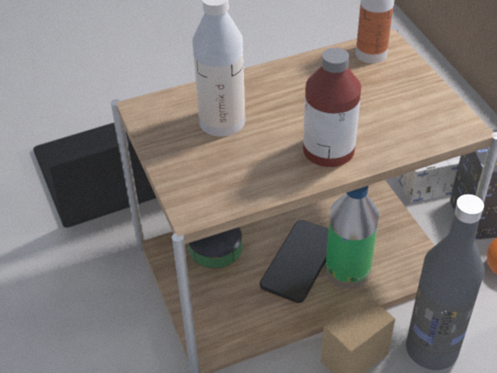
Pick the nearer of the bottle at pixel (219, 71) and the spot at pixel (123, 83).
That would be the bottle at pixel (219, 71).
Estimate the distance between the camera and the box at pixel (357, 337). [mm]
Close to 1042 mm.
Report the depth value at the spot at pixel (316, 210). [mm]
Close to 1305 mm.
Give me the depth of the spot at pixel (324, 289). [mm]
1190 mm.
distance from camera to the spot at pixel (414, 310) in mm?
Its depth is about 1069 mm.
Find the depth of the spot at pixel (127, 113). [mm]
That's 1043 mm.
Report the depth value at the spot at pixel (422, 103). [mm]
Roughly 1045 mm.
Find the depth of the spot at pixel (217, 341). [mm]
I'd say 1129 mm.
